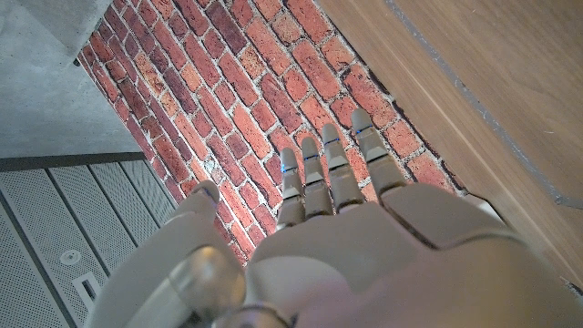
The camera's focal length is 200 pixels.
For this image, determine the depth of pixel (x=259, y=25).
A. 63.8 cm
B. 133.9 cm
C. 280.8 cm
A.
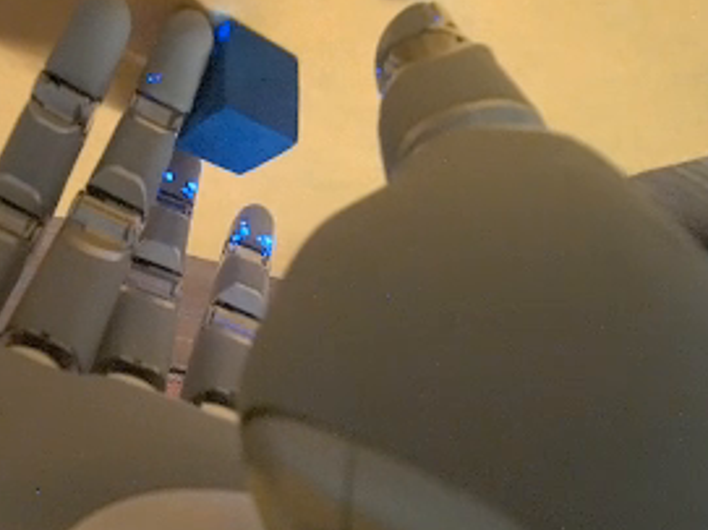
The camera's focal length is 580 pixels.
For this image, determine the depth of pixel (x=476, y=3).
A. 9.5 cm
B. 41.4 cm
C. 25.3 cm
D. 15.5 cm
D.
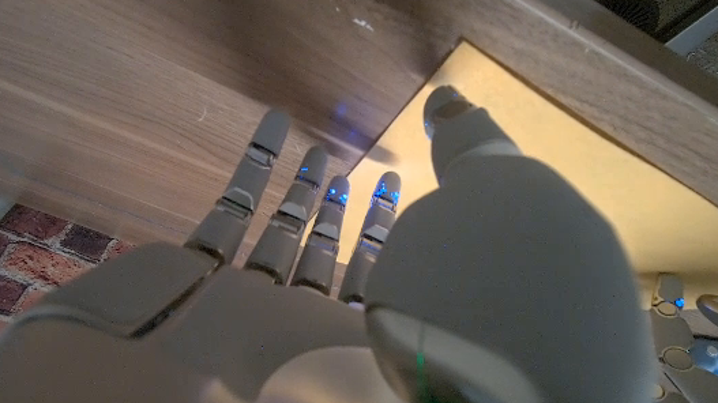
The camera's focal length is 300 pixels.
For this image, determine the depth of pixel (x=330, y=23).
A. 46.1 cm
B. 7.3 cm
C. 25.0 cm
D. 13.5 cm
D.
